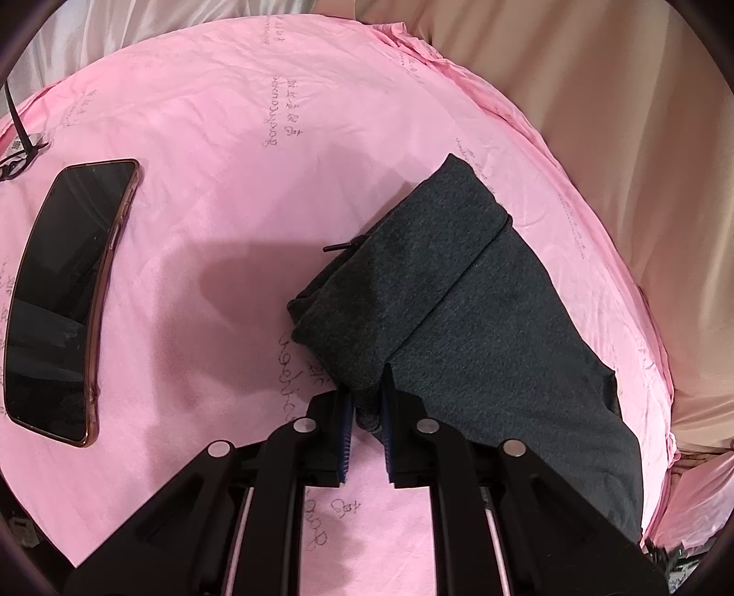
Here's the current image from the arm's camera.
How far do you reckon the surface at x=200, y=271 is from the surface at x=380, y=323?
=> 3.6 in
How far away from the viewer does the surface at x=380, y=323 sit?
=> 4.5 in
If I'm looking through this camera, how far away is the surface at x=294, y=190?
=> 6.4 in
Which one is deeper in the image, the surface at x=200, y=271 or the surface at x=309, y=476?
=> the surface at x=200, y=271
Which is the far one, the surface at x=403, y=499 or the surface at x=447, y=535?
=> the surface at x=403, y=499
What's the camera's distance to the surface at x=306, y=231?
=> 6.1 in
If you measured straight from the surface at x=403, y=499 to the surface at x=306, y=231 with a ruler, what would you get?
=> 6.3 in
